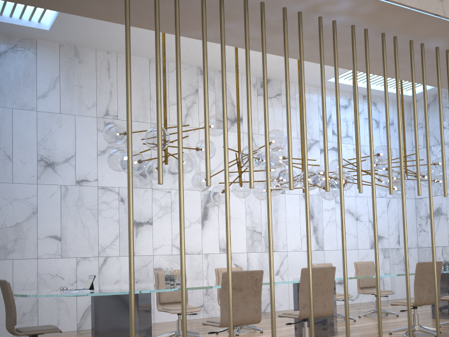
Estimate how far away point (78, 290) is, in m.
6.08
